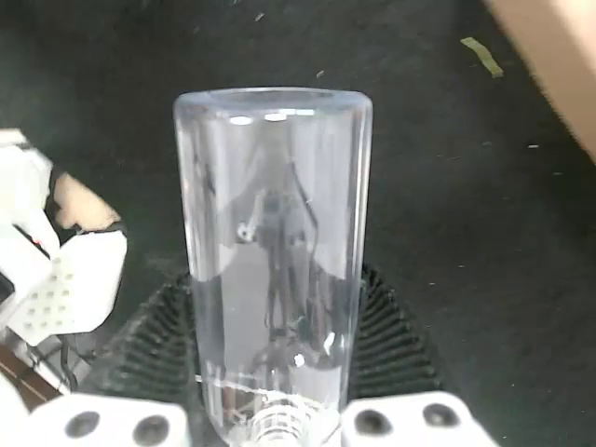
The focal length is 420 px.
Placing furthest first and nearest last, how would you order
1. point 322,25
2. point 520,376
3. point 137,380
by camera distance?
point 520,376
point 322,25
point 137,380

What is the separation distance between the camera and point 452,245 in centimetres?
22.1

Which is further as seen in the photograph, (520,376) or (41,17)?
(520,376)

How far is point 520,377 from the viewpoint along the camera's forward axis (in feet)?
0.83

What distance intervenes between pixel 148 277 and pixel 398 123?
0.15m

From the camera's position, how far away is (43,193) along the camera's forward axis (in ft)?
0.70

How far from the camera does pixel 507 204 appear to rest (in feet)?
0.69

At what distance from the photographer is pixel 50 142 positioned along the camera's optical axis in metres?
0.21

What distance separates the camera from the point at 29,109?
7.89 inches

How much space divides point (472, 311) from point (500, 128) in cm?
10.2

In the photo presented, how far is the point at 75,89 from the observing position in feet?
0.64

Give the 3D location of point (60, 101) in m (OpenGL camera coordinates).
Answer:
(-0.108, 0.055, -0.198)

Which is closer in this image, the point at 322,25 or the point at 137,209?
the point at 322,25

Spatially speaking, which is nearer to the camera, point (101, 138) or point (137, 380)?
point (137, 380)

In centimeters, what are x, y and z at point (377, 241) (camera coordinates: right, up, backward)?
(4.5, -1.2, -22.2)

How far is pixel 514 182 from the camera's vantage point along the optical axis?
207 mm

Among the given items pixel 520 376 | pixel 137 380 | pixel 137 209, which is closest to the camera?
pixel 137 380

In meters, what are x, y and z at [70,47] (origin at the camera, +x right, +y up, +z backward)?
(-0.099, 0.076, -0.189)

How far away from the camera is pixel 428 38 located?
183 millimetres

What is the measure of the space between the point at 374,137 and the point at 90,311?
0.565ft

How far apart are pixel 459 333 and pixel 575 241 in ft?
0.26

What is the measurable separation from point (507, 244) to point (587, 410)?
138 mm

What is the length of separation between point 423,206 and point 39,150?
0.19 metres
